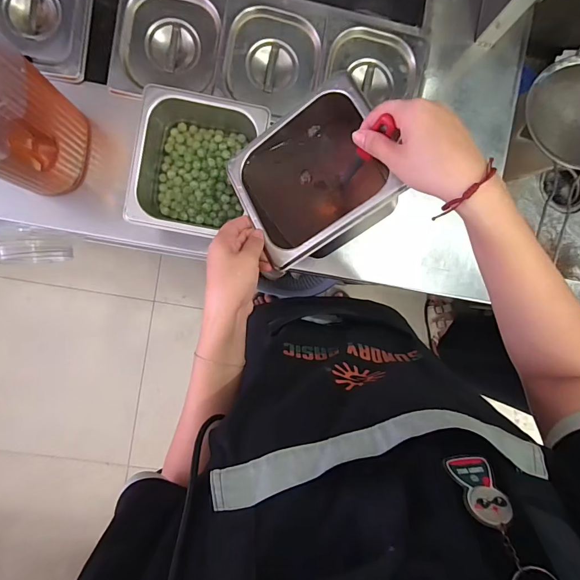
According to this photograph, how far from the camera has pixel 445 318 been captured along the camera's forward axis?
136.1cm

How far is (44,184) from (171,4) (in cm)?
31.7

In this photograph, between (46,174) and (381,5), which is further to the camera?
(381,5)

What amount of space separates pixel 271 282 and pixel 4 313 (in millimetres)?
961

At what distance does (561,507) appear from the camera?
20.6 centimetres

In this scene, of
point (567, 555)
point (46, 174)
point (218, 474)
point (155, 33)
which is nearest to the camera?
point (567, 555)

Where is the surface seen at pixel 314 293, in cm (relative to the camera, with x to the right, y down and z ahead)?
(7.1, 1.2, 108.5)

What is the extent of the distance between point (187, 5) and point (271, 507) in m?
0.655

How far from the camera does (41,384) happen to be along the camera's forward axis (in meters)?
1.379

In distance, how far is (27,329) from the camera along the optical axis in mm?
1340

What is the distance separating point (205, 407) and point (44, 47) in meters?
0.570

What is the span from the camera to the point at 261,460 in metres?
0.254

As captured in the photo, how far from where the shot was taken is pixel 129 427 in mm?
1376

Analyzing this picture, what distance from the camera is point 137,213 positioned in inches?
18.98

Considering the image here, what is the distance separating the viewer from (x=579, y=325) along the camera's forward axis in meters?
0.319

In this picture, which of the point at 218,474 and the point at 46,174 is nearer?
the point at 218,474

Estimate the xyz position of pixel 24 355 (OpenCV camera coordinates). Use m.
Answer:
(-0.936, 0.234, 1.346)

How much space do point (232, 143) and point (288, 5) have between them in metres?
0.241

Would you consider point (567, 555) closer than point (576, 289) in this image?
Yes

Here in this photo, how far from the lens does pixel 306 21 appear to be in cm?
56.2

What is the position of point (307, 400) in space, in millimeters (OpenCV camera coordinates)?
(14, 91, 308)

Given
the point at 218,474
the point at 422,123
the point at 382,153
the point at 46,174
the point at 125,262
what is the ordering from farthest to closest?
1. the point at 125,262
2. the point at 46,174
3. the point at 382,153
4. the point at 422,123
5. the point at 218,474

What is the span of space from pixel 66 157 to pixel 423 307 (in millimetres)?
1239
